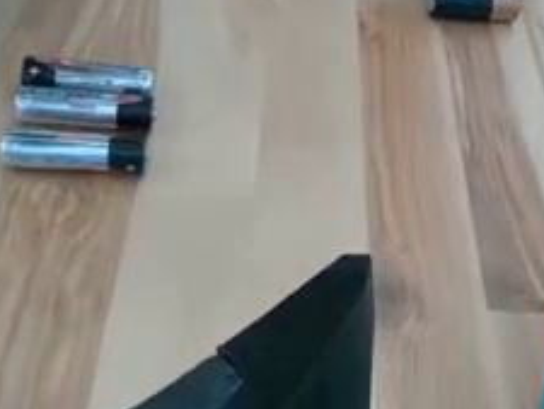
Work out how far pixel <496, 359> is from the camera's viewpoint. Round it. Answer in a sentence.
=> I'd say 11 inches.
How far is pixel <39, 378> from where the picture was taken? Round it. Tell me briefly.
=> 10 inches from the camera.
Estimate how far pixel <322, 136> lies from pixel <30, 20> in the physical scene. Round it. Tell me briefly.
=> Around 5 inches, point to point.
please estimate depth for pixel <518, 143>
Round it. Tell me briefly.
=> 14 inches or so.
